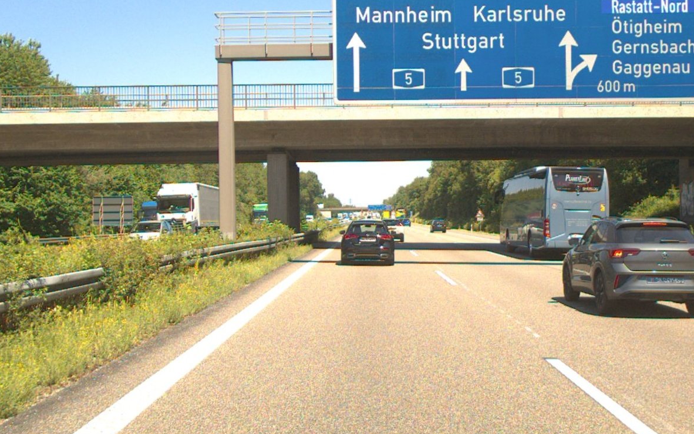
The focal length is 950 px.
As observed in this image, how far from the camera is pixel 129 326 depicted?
40.2 ft

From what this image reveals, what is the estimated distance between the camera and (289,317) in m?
14.8

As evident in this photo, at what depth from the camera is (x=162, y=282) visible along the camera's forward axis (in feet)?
56.3

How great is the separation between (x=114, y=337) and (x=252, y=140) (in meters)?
37.9

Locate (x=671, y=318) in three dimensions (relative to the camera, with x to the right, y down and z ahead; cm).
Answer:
(510, 152, 1467)

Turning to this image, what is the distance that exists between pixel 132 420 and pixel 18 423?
32.4 inches

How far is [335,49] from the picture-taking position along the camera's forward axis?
3122 cm

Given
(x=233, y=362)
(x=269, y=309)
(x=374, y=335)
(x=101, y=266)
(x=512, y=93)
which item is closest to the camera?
(x=233, y=362)

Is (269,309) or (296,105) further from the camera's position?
(296,105)

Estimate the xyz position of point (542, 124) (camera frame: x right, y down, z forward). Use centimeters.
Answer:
(1002, -450, 4812)

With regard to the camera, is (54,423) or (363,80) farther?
(363,80)

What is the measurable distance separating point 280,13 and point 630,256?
19.8 m

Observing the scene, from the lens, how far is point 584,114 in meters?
45.7

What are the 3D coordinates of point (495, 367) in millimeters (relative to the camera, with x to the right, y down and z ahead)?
(1552, 1496, 9849)

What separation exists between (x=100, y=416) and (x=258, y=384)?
1709mm

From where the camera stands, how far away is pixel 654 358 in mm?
10434

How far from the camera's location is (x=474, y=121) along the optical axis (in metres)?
47.1

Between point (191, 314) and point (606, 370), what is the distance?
7.40 m

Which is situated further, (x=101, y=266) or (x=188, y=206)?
(x=188, y=206)

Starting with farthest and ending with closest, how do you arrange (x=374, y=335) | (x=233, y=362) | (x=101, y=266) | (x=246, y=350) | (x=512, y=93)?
(x=512, y=93) > (x=101, y=266) > (x=374, y=335) > (x=246, y=350) > (x=233, y=362)

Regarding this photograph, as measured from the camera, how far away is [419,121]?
46.9 metres

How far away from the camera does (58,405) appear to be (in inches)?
308

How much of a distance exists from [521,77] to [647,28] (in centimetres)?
441
